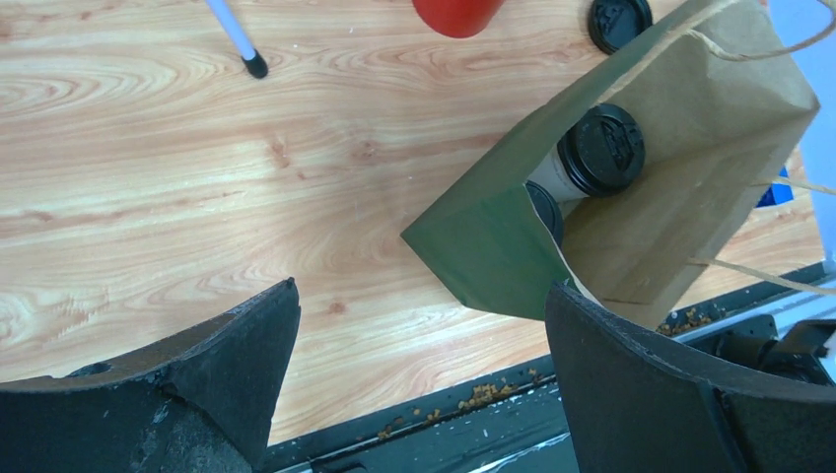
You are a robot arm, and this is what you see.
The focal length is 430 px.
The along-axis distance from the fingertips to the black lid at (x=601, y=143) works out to 229 millimetres.
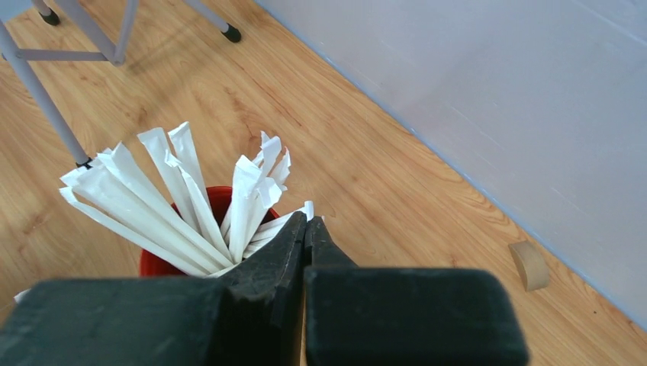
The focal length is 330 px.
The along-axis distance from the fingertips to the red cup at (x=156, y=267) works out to 23 millimetres.
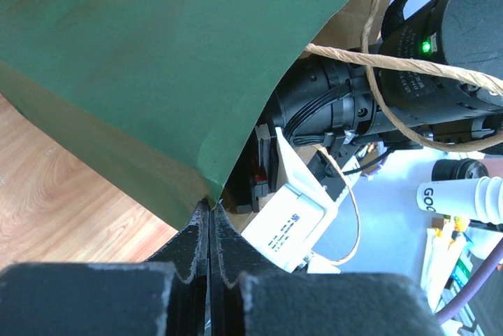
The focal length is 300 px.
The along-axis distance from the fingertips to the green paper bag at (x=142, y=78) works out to 48 millimetres.
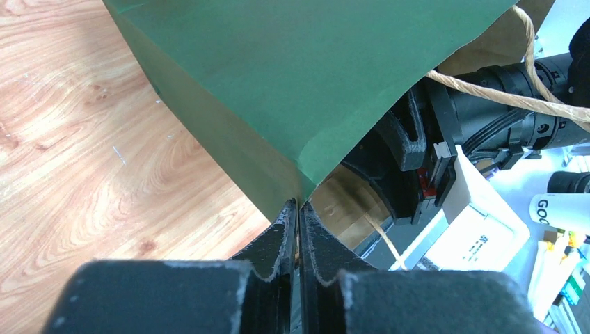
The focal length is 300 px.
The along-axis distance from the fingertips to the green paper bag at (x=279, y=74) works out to 46 millimetres.
